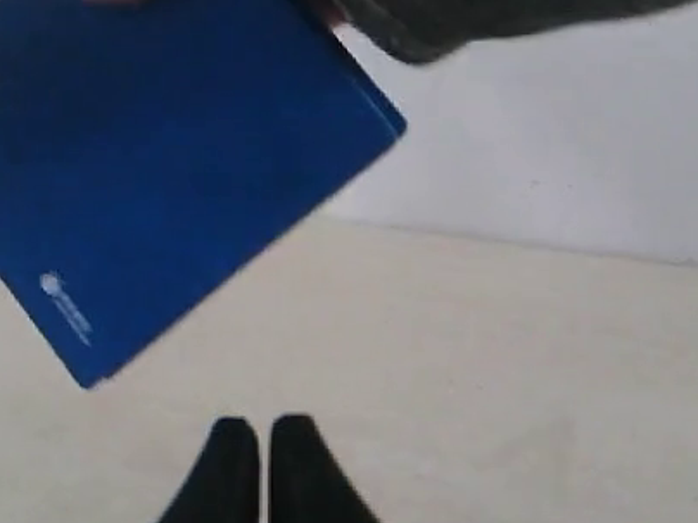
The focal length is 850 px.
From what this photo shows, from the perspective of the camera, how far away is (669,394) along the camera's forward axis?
0.523 metres

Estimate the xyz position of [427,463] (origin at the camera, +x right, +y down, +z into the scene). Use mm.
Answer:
(42, 111, 475)

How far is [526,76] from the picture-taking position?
66.6cm

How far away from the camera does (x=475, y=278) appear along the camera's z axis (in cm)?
68.0

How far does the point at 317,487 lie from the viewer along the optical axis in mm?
94

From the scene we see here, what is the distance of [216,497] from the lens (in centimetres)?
9.1

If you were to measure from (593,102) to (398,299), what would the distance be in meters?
0.205

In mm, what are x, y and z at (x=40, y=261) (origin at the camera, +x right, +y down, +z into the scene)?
(-104, 0, 279)

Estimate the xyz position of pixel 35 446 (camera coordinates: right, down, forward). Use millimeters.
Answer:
(-192, 114, 512)

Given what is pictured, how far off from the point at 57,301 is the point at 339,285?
0.416 metres

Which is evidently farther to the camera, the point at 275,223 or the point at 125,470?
the point at 125,470

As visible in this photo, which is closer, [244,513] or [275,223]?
[244,513]

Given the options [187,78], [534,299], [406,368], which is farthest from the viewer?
[534,299]

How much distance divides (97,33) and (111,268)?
0.075 metres

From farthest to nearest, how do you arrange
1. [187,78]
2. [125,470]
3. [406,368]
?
[406,368] > [125,470] > [187,78]

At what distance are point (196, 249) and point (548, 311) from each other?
1.345ft

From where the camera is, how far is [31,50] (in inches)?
10.03

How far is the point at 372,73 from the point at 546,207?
181 mm

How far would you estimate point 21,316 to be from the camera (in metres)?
0.678

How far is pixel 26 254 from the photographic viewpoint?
28.0cm

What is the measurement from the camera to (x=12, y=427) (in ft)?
1.748

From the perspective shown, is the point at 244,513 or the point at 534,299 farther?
the point at 534,299

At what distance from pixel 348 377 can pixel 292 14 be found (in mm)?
362
